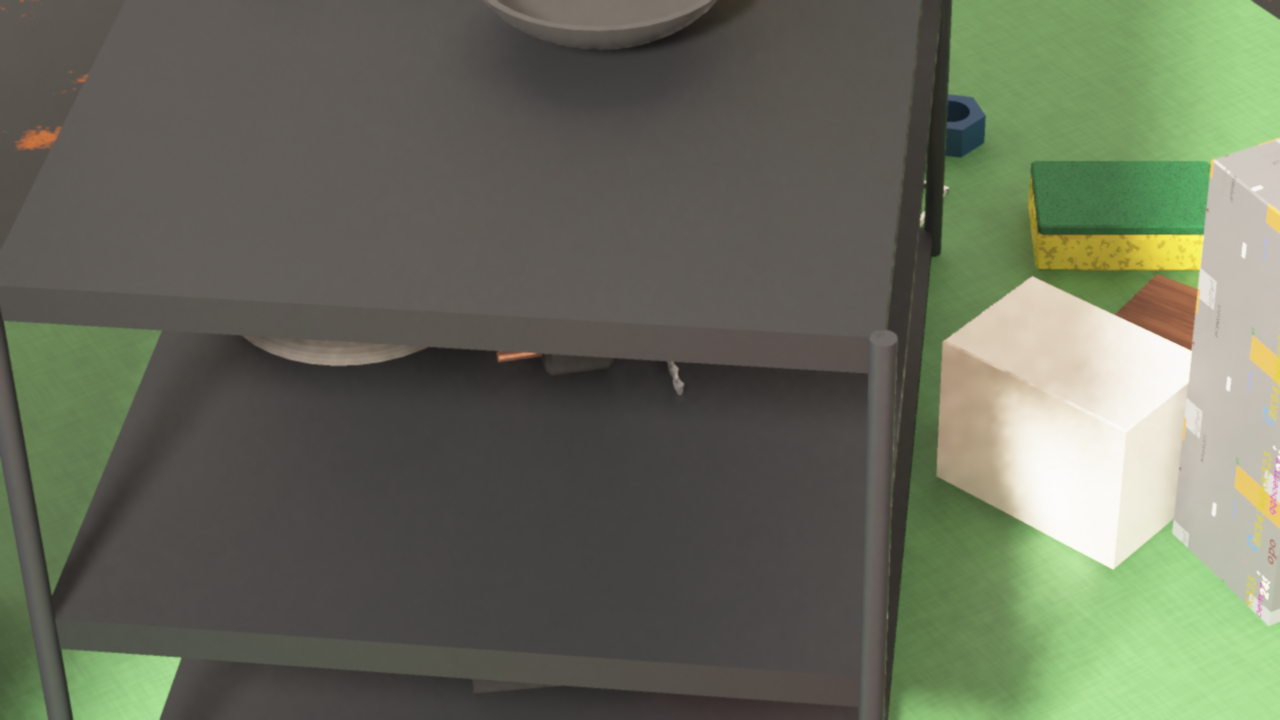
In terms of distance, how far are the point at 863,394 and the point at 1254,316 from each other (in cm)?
17.6

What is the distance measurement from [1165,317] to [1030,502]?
11.8cm

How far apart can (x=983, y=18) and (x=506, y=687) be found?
1.956ft

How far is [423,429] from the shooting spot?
1197 mm

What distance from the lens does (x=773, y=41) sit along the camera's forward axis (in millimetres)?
1140

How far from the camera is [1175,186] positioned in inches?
61.02

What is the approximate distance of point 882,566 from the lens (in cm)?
104.8

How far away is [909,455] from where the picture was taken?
1408 millimetres

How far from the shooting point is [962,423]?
1389 millimetres

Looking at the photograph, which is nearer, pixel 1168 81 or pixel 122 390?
pixel 122 390

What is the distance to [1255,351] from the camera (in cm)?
127.9

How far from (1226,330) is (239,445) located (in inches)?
15.94

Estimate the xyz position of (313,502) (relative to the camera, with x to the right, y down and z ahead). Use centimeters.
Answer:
(-12.0, 5.2, 116.4)

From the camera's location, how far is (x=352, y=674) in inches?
51.25

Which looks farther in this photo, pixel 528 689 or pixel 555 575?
pixel 528 689

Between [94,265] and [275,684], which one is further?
[275,684]

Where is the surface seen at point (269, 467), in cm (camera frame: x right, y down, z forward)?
(-13.8, 4.0, 118.1)
